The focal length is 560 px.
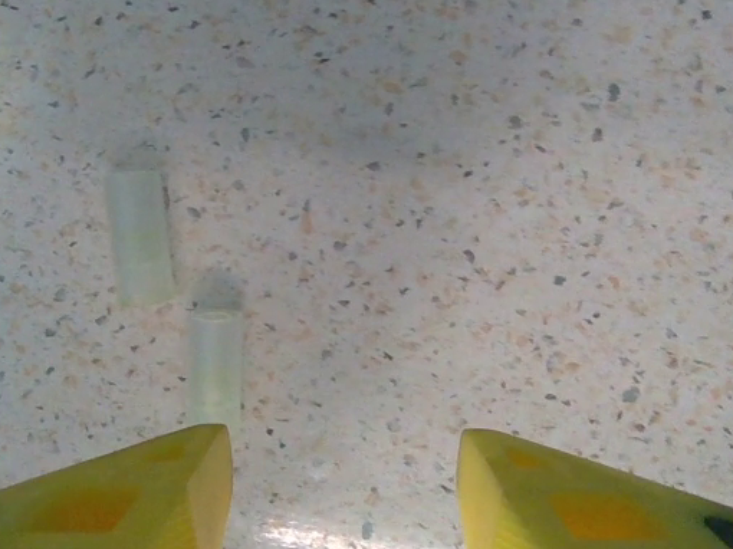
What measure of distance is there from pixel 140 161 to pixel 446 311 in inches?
3.75

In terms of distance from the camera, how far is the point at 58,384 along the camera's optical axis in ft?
0.528

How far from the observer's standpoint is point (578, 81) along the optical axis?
0.488ft

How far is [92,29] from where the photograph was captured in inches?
5.73

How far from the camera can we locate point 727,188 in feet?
0.503

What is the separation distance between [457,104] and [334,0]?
43mm

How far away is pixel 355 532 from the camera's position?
16.8 cm

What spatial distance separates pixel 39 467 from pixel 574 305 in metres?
0.164

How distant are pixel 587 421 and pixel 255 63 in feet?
0.446

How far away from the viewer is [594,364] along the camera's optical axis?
16.1 cm

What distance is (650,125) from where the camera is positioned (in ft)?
0.494

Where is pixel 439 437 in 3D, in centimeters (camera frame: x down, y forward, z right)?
(4.7, 16.4, 2.1)

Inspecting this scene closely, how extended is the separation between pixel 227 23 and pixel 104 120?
4.3cm

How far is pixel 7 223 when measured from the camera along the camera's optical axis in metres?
0.154

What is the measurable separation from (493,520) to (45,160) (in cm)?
14.6

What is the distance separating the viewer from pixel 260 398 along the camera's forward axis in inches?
6.37

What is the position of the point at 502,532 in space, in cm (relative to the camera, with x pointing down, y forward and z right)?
(3.2, 7.1, 1.7)

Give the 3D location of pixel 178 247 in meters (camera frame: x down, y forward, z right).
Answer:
(-0.008, 0.155, -0.053)
